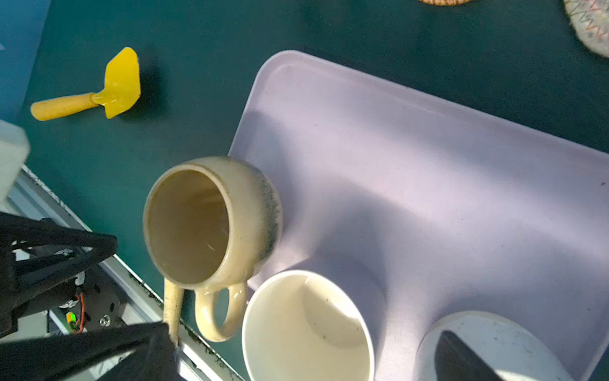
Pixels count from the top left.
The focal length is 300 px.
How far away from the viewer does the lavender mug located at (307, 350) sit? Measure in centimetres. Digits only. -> 24.3
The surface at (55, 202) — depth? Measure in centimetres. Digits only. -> 43.2
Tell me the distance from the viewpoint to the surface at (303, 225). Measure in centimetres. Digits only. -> 27.6
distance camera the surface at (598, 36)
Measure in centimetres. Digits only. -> 19.7
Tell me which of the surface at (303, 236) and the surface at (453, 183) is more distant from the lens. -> surface at (303, 236)
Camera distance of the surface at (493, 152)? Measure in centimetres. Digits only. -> 22.0
